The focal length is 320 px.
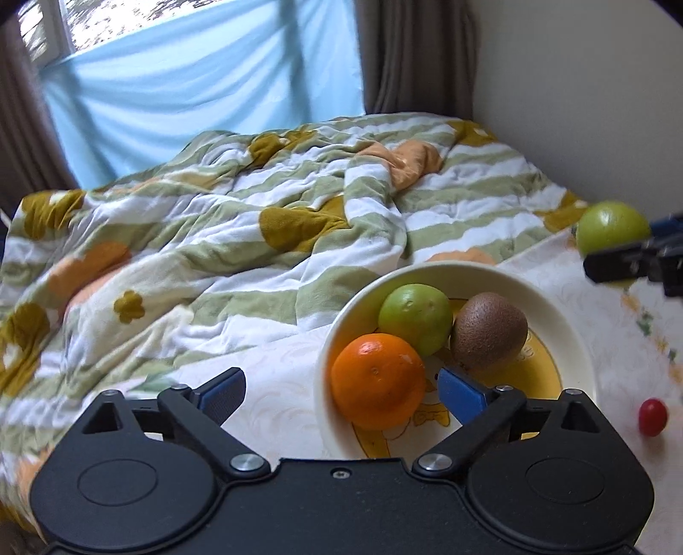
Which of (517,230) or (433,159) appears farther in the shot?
(433,159)

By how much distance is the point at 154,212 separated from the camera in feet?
2.063

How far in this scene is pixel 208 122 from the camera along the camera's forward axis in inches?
41.55

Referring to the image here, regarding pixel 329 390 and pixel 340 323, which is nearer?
pixel 329 390

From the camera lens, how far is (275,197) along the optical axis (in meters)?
0.711

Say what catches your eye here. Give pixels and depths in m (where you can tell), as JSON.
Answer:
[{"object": "small red fruit", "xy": [652, 416]}, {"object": "green apple", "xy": [416, 318], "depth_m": 0.196}, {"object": "kiwi", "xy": [489, 331], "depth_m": 0.187}, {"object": "cream bowl", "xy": [552, 334], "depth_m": 0.203}]

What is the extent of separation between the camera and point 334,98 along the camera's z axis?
3.816ft

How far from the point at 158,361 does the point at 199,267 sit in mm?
189

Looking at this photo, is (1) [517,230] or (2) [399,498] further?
(1) [517,230]

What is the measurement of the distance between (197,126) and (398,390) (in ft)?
4.269

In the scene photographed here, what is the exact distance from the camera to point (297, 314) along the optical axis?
452mm

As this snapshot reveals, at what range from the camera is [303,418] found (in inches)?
8.10

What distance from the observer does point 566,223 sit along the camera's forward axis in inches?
18.46

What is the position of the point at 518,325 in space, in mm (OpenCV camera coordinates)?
(118, 18, 189)

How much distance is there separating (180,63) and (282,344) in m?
1.227

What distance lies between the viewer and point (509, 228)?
0.512 meters

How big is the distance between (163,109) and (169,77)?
0.443 feet

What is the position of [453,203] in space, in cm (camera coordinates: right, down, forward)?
(24.9, -21.1, 65.6)
